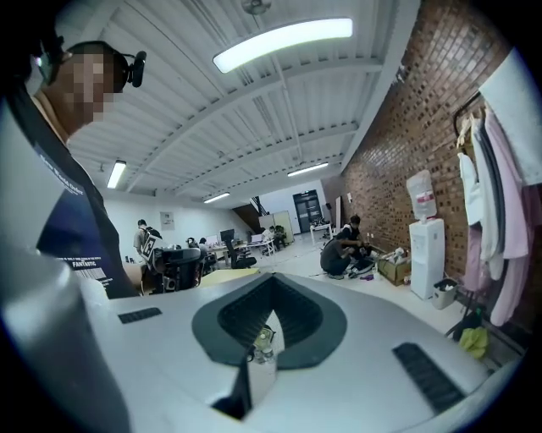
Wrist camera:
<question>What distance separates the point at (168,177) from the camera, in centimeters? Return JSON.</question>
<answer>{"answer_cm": 284.6}</answer>
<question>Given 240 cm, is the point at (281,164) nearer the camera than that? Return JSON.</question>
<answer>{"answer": false}</answer>
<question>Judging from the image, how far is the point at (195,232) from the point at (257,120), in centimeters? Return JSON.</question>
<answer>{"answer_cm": 435.2}</answer>
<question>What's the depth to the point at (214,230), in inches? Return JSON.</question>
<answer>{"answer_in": 214.9}</answer>
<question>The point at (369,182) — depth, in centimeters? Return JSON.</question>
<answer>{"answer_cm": 236.2}</answer>
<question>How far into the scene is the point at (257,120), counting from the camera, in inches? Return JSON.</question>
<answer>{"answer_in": 75.5}</answer>
